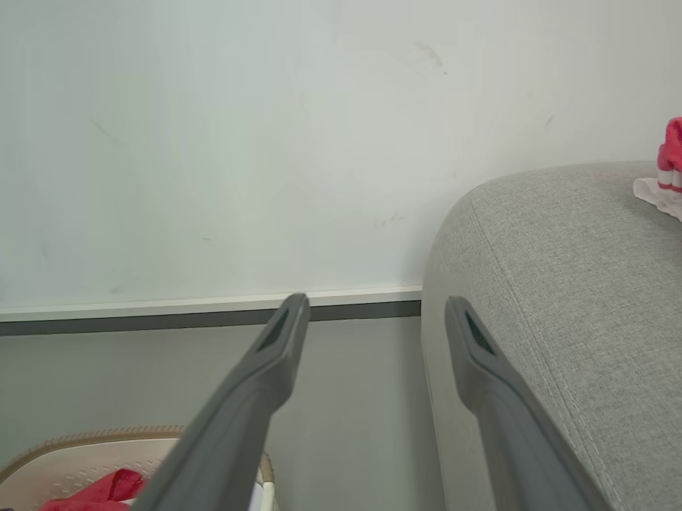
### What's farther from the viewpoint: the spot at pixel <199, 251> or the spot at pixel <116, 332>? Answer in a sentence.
The spot at pixel <116, 332> lies farther out.

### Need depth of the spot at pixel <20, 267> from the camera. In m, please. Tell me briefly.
0.635 meters, roughly.

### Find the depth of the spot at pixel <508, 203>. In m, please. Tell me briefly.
0.299 meters or so.

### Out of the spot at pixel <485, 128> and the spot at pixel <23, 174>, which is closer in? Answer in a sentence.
It looks like the spot at pixel <485, 128> is nearer.

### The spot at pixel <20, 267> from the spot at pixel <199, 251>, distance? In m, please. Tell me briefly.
Somewhere around 0.328 meters.

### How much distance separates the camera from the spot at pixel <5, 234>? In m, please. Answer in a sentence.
It's 0.596 meters away.

